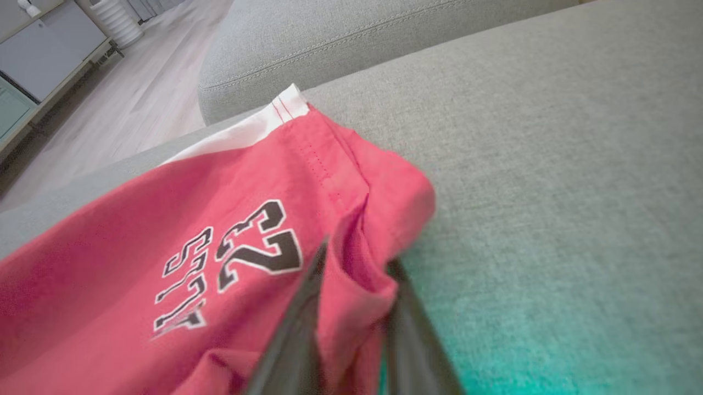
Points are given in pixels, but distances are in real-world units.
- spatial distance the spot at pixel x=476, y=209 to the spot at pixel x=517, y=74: 9 centimetres.
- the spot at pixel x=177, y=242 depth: 12 centimetres.
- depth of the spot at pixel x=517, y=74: 14 centimetres.
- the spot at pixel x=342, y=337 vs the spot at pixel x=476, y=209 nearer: The spot at pixel x=342, y=337.
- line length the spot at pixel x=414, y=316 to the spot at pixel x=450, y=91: 13 centimetres.
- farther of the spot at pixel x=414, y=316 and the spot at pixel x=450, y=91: The spot at pixel x=450, y=91.
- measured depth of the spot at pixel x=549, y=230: 9 centimetres.
